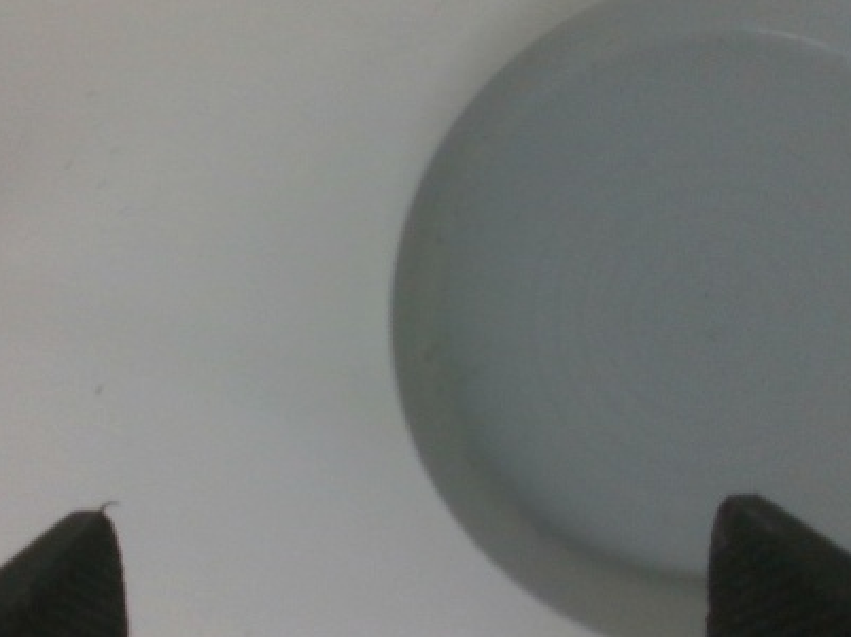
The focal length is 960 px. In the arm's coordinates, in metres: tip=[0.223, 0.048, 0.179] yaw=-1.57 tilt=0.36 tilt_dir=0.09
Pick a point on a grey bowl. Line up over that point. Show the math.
Grey bowl: at (733, 291)
Spot straight below the gripper: (424, 419)
Gap right in the picture ≈ 0.087 m
Gap up in the picture ≈ 0.032 m
Picture right, in the arm's axes = (cos(yaw), sin(yaw)) = (cos(-1.57), sin(-1.57)) = (0.001, -1.000)
Picture up, in the arm's axes = (-sin(yaw), cos(yaw)) = (1.000, 0.001)
Move = gap right · picture right + gap up · picture up = 0.087 · (0.001, -1.000) + 0.032 · (1.000, 0.001) = (0.032, -0.087) m
Goal = tip + move = (0.223, 0.048) + (0.032, -0.087) = (0.255, -0.039) m
Length of the move = √(0.032² + (-0.087)²) = 0.093 m
Lined up before moving (within 0.02 m)? 0.093 ≥ 0.02, so no
